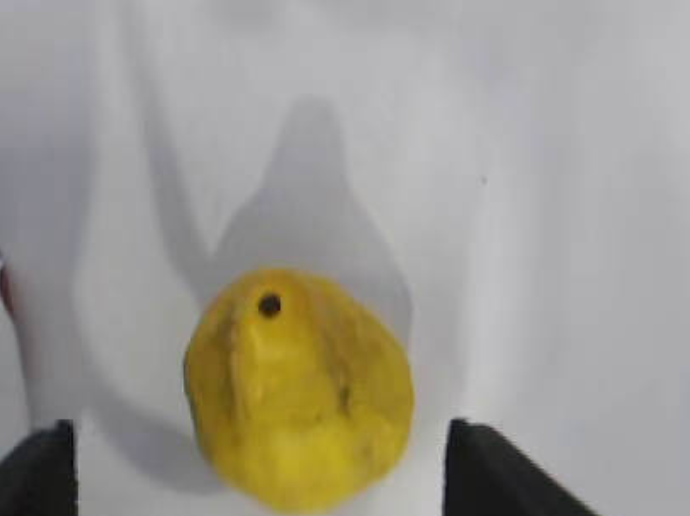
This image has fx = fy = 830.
Operator: So how far away from us is the pear at [296, 386] in this picture (mm)?
Robot: 213 mm.
Operator: Is the pear at [296, 386] found on the right side of the jaws from the camera's view? Answer yes or no.
Robot: Yes.
